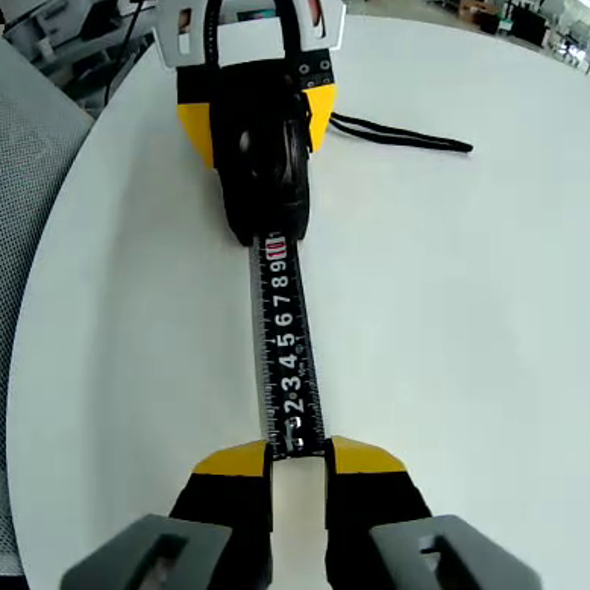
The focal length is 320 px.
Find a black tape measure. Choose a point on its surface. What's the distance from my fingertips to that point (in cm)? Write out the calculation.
Where the fingertips would meet: at (312, 438), depth: about 12.5 cm
Black tape measure: at (285, 357), depth: about 13.7 cm
Ahead = object depth - fingertip depth = 13.7 - 12.5 = 1.2 cm
Right of the fingertips: about -1.1 cm
Down from the fingertips: about -3.3 cm
Total distance = sqrt(ahead^2 + right^2 + down^2) = sqrt(1.2^2 + (-1.1)^2 + (-3.3)^2) = 3.7 cm
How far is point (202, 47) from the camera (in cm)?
12.6
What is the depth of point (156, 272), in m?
0.17
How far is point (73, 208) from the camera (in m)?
0.20
